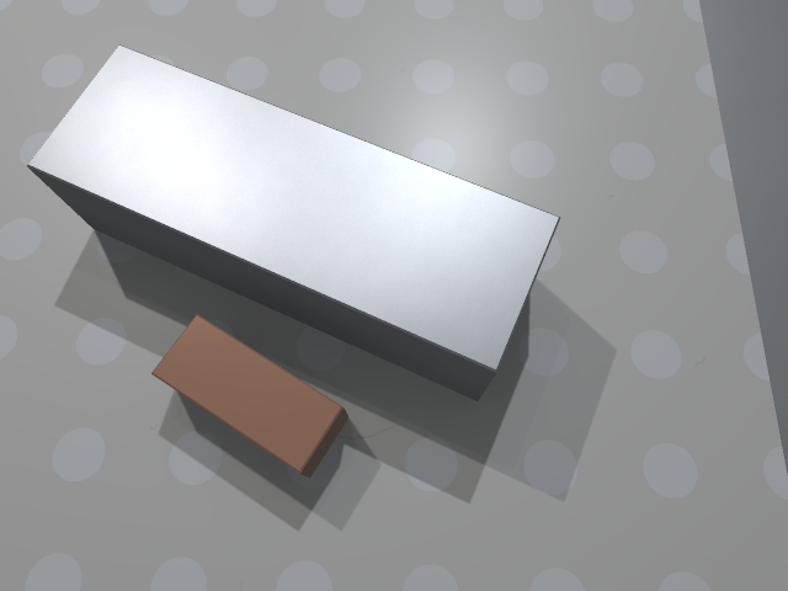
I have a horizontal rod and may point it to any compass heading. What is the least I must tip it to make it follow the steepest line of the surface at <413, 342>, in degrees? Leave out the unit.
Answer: 89
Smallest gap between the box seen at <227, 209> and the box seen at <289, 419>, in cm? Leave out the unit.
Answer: 2.1
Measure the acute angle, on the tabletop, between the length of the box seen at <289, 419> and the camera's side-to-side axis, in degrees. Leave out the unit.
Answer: 32
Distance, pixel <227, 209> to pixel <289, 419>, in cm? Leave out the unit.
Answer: 8.7
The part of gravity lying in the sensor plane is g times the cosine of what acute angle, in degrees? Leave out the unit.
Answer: 70
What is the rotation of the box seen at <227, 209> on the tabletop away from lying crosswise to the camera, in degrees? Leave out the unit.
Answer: 25
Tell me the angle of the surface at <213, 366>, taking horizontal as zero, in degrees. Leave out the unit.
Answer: 0
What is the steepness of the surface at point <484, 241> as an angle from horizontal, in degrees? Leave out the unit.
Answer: 0
